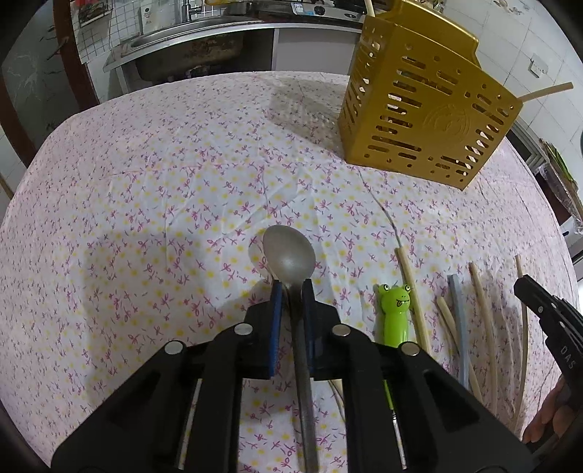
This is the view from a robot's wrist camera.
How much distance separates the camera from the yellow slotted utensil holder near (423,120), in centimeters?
14.1 centimeters
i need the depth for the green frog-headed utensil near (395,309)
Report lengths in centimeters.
12.0 centimeters
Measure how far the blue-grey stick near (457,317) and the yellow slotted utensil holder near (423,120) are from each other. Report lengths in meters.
0.154 meters
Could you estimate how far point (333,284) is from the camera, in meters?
0.135 meters
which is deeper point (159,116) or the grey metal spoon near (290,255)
Point (159,116)
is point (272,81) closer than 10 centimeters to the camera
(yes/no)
No
